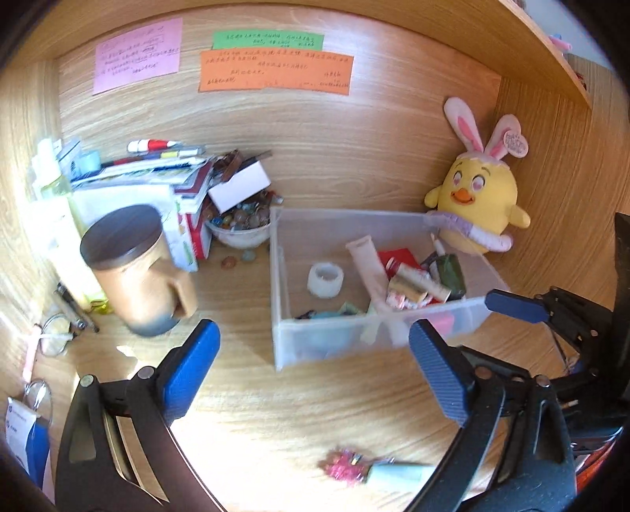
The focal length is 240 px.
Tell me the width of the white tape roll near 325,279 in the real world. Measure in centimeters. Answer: 3.9 cm.
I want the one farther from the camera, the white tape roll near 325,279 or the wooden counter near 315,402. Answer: The white tape roll.
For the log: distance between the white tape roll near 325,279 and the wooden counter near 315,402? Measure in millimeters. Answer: 141 mm.
